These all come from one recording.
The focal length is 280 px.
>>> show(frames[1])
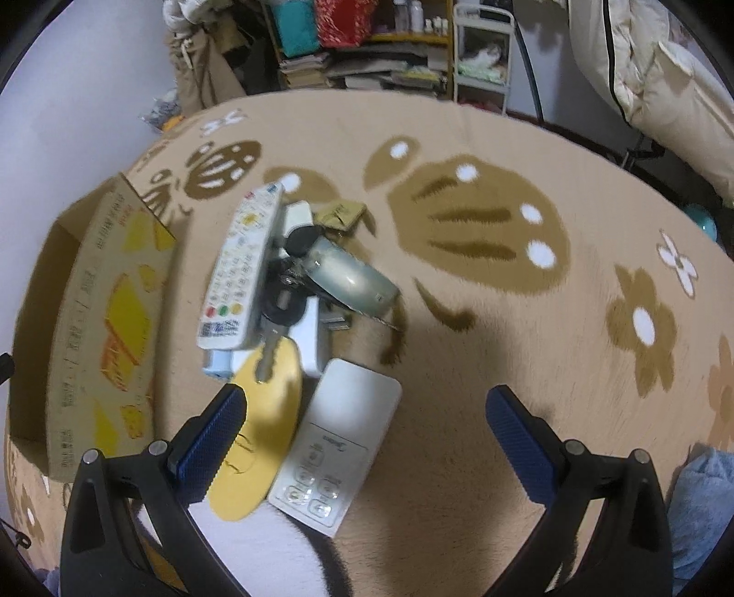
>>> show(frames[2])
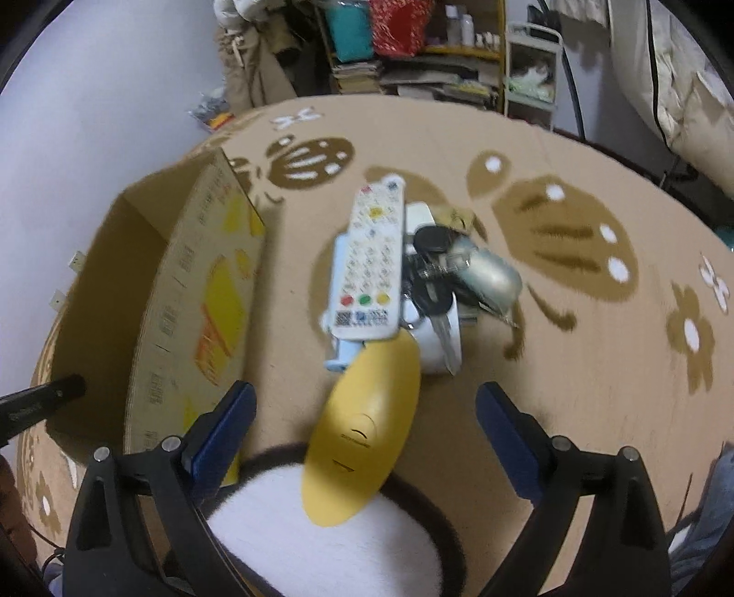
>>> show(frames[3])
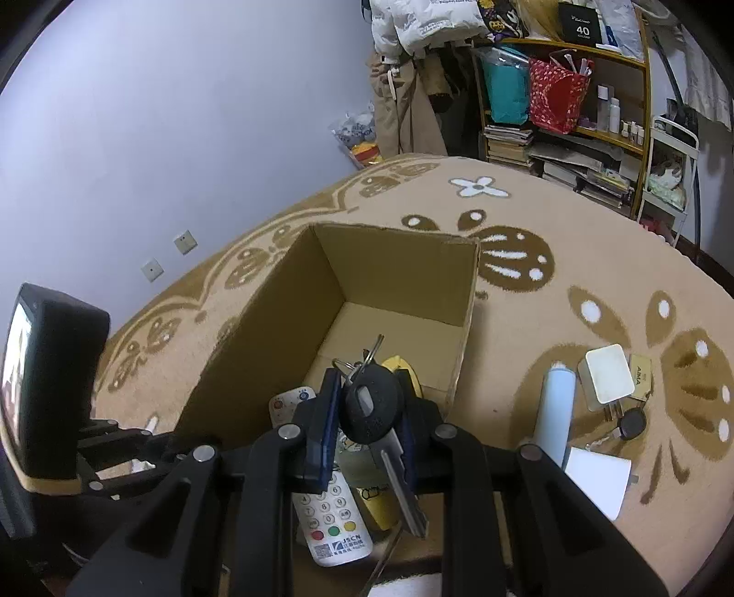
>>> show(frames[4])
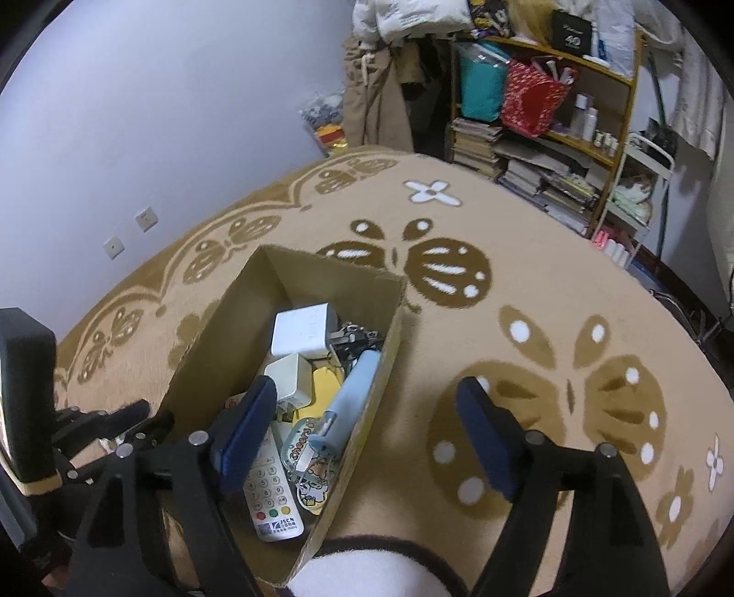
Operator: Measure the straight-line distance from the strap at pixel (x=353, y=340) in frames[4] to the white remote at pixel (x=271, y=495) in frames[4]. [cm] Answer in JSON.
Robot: {"estimate_cm": 16.5}
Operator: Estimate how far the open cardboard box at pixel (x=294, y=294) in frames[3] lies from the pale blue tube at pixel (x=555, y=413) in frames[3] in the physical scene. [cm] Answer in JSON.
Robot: {"estimate_cm": 22.8}
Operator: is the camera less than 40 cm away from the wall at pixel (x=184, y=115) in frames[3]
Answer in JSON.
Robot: {"estimate": false}
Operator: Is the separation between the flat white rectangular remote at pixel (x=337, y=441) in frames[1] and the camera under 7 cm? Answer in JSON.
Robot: {"estimate": false}
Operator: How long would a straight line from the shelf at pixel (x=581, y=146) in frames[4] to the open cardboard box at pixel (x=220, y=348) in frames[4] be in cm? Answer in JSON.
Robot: {"estimate_cm": 112.1}
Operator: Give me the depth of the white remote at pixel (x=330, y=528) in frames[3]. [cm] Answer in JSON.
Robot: {"estimate_cm": 14.1}
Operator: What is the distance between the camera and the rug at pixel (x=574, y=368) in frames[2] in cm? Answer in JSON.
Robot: {"estimate_cm": 15.9}
